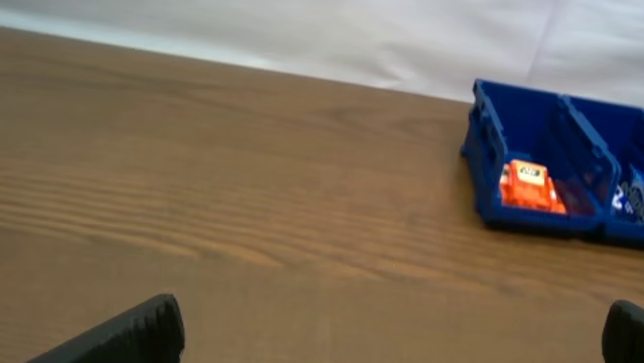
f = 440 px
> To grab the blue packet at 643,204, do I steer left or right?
right
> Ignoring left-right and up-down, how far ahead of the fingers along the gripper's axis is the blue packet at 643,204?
28.9 centimeters
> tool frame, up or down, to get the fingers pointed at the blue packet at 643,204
down
